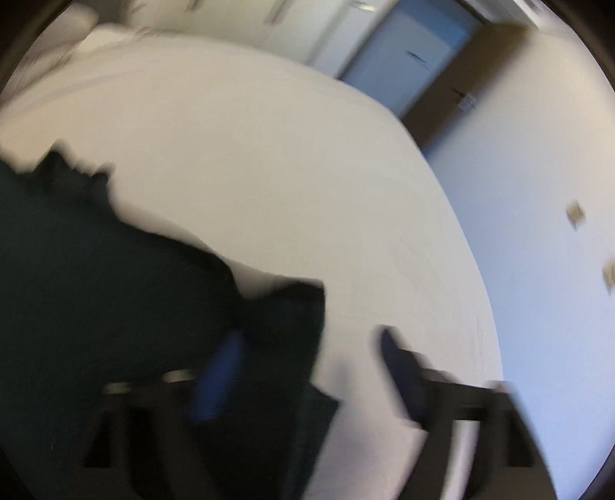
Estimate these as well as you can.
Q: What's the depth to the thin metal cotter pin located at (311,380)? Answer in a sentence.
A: I can't tell, because I don't see any thin metal cotter pin.
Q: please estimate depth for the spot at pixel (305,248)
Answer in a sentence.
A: The camera sees the spot at pixel (305,248) at a depth of 180 millimeters.
